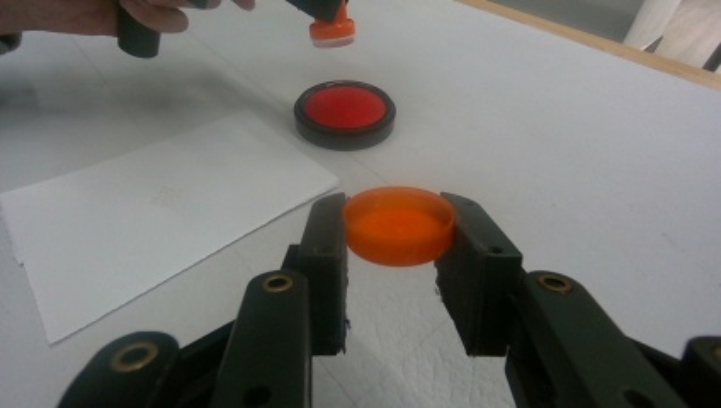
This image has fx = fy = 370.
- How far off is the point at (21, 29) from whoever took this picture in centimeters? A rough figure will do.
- 22 cm
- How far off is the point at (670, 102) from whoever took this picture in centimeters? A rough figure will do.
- 29 cm
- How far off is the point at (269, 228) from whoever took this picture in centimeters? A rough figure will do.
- 19 cm
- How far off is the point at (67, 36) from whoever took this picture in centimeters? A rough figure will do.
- 34 cm
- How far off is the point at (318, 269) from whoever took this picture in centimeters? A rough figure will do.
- 6 cm
